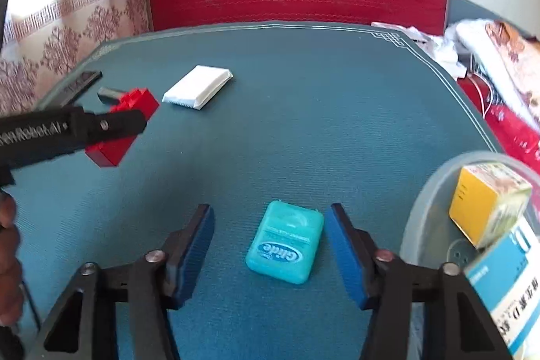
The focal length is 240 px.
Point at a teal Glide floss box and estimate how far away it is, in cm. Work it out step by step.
Position in the image: (285, 241)
Opposite edges: (256, 231), (317, 251)
Size in pixels = √((317 − 256)² + (251 − 231)²) = 64 px
Real size ≈ 3.6 cm
Depth = focal length × real size / size in pixels = 240 × 3.6 / 64 = 13.5 cm
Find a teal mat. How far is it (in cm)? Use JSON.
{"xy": [313, 114], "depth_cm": 23.6}
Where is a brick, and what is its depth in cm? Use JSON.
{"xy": [112, 151], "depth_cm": 13.3}
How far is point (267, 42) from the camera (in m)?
0.387
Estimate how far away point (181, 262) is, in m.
0.071
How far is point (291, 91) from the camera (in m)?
0.269
